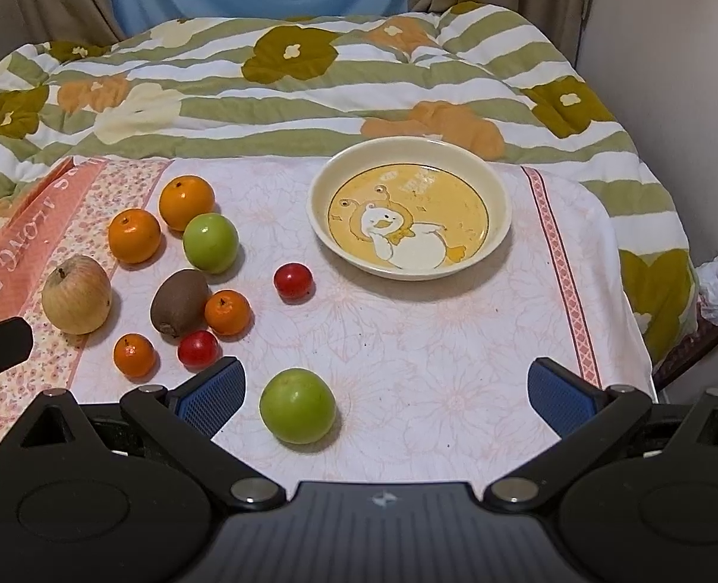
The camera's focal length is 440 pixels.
Question: What's the extra depth of the point at column 280, row 99 beyond the bowl at column 498, row 182?
[a] 47 centimetres
[b] 101 centimetres
[c] 22 centimetres
[d] 216 centimetres
Answer: a

Question: What's the extra depth of the point at column 411, row 117 beyond the point at column 159, row 529?
[a] 122 centimetres
[b] 81 centimetres
Answer: b

Question: What's the extra depth of the point at column 167, row 324 beyond the point at column 279, row 536?
[a] 19 centimetres
[b] 29 centimetres
Answer: b

Question: What's the extra depth of the point at column 411, row 287 beyond the point at column 639, row 376?
[a] 29 centimetres
[b] 7 centimetres
[c] 18 centimetres
[d] 11 centimetres
Answer: d

Question: Find the real distance, not the image one, between the bowl at column 498, row 182 and the point at column 639, row 376.
[a] 24 centimetres
[b] 11 centimetres
Answer: a

